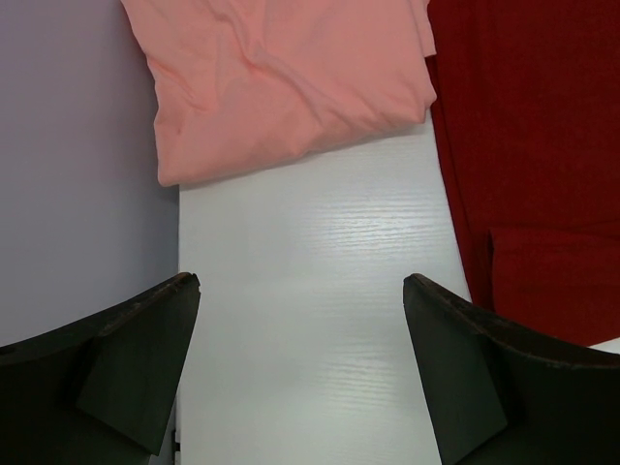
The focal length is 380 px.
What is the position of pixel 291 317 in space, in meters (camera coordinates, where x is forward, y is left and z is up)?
(0.321, 0.018, -0.067)

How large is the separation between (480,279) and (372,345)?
0.321 ft

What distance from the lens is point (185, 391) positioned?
0.339m

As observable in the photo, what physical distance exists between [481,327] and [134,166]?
12.87 inches

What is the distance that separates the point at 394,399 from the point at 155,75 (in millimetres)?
334

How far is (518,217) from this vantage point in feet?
0.919

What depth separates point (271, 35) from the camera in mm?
308

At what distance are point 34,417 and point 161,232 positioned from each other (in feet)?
1.045

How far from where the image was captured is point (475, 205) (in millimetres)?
289

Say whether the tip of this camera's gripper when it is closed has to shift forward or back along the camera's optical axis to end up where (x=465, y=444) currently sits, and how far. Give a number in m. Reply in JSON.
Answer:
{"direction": "back", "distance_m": 0.060}

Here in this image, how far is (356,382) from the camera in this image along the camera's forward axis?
304 millimetres

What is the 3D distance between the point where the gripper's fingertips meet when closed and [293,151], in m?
0.179

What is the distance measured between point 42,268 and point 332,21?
0.278 meters

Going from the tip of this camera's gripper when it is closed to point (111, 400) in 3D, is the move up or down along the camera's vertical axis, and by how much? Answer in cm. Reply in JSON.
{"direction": "down", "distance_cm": 2.2}

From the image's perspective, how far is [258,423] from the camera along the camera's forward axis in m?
0.321

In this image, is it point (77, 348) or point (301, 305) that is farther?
point (301, 305)

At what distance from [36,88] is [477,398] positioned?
1.015 ft

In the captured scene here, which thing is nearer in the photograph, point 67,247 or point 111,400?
point 111,400

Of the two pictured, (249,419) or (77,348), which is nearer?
(77,348)

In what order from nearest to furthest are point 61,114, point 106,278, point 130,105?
point 61,114 < point 106,278 < point 130,105

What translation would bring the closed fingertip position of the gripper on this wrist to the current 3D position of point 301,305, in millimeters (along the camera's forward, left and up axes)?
(170, 3, -41)

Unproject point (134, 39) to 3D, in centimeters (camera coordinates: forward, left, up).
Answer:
(33.6, 16.0, 17.8)

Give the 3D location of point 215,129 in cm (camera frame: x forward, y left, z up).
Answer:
(31.2, 8.0, 9.0)

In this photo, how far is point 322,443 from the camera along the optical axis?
12.10 inches

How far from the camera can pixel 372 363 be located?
302 mm

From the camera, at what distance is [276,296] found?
1.065ft

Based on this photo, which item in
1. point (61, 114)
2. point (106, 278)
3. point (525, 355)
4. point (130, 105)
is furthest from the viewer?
point (130, 105)
